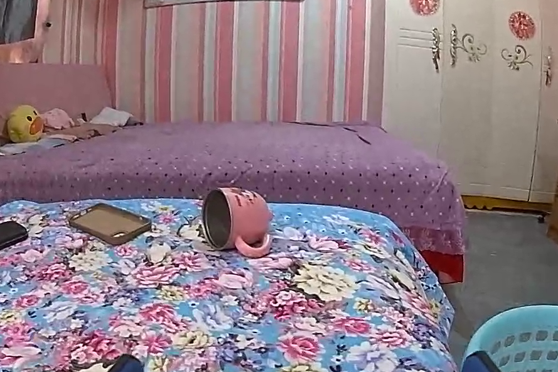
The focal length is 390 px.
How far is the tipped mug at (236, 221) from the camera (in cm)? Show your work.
Real size: about 7.3 cm
Endpoints: (235, 249), (238, 189)
Size in the image = sqrt((238 - 235)^2 + (249 - 189)^2) = 60 px
Depth = focal length * real size / size in the image = 390 * 7.3 / 60 = 47.5 cm
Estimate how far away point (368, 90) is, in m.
2.897
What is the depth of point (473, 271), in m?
1.597
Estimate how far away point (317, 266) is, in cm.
41.8
